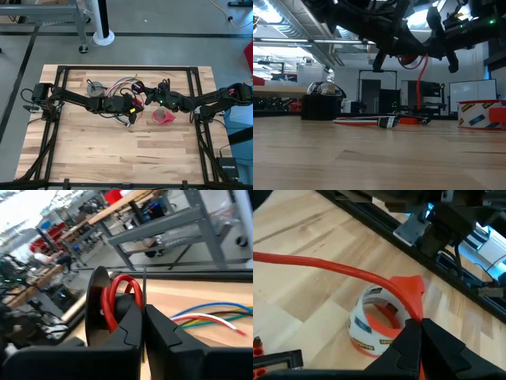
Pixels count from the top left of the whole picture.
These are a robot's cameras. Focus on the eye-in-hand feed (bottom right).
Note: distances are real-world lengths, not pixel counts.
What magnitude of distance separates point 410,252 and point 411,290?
0.19 m

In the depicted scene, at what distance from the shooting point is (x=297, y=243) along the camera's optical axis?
344 millimetres

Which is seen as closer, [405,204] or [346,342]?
[405,204]

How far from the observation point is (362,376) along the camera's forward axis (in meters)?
0.03

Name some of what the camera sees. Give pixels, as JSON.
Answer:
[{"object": "thin red cord", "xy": [307, 261]}]

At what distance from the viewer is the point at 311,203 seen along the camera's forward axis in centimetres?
43.5

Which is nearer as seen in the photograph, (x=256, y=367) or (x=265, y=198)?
(x=265, y=198)

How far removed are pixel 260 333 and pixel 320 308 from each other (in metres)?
0.07

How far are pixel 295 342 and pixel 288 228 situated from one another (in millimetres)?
203

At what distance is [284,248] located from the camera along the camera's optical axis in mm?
326

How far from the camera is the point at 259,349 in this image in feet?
0.68

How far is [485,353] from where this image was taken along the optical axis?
367 millimetres

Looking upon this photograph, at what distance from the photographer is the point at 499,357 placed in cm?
37.6

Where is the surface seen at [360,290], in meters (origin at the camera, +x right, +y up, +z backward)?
(-0.029, -0.008, -0.337)

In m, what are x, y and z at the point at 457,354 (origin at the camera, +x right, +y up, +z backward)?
(0.024, -0.021, -0.063)

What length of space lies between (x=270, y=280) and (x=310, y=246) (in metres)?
0.10

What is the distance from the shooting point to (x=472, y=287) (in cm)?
45.0

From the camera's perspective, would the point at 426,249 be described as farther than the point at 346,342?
Yes
